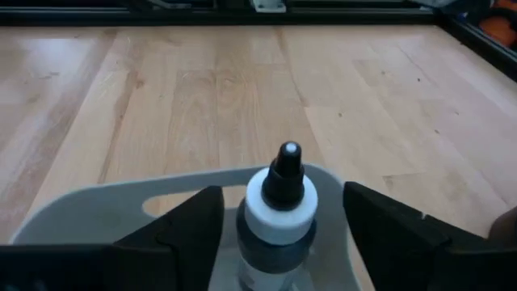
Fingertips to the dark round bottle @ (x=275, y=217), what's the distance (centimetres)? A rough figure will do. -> Roughly 2 cm.
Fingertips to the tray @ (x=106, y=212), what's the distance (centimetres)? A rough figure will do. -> Roughly 9 cm.
